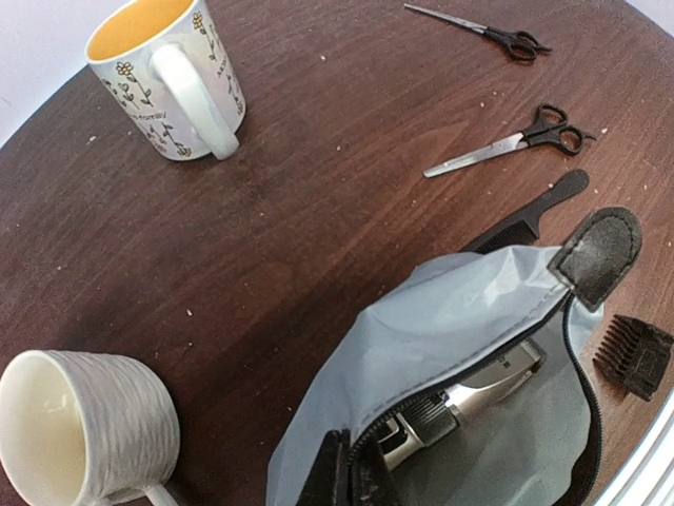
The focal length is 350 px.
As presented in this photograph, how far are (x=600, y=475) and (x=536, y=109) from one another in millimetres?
296

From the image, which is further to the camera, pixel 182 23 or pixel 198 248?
pixel 198 248

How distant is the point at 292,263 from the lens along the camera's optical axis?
0.759ft

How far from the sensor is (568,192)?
9.20 inches

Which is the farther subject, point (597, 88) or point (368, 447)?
point (597, 88)

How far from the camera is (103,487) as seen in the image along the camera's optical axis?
124 millimetres

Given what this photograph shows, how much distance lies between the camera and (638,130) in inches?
9.95

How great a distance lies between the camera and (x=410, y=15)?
1.028 feet

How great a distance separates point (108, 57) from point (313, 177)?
7.12 inches

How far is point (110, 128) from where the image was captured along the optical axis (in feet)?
0.962

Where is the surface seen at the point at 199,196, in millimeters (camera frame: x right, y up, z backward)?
(-113, 51, -254)

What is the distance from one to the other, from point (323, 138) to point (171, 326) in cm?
17.9

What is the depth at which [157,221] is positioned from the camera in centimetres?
25.0

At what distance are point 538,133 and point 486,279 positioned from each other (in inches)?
8.06

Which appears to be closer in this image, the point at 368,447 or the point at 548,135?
the point at 368,447

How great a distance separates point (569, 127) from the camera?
24.9cm

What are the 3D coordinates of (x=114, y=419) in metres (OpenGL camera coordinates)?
(-0.119, -0.079, -0.143)

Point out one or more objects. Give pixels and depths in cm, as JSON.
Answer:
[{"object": "flower-print mug", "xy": [158, 74], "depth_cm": 16.3}]
